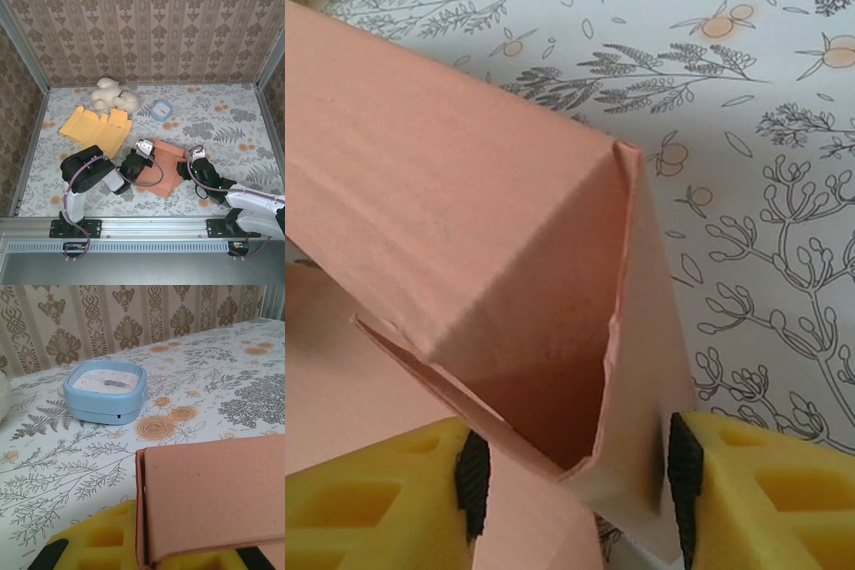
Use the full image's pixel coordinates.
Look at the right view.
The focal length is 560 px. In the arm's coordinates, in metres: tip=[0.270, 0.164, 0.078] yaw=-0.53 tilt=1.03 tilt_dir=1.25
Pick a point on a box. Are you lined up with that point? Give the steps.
Box: at (541, 315)
Going straight down, the gripper lands at: (580, 440)
Offset right in the picture ≈ 0.005 m (measured parallel to the ground, though from here the point appears left of the landing spot)
Offset up in the picture ≈ 0.012 m
Picture right, in the arm's axes = (cos(yaw), sin(yaw)) = (cos(-0.53), sin(-0.53)) = (0.863, -0.506)
Picture up, in the arm's axes = (-sin(yaw), cos(yaw)) = (0.506, 0.863)
Move = offset right × picture right + offset up × picture up = 0.005 × (0.863, -0.506) + 0.012 × (0.506, 0.863) = (0.010, 0.008) m
Target = tip + move = (0.270, 0.164) + (0.010, 0.008) = (0.280, 0.172) m
Length of the move = √(0.010² + 0.008²) = 0.013 m
Lined up (within 0.02 m)? 0.013 < 0.02, so yes
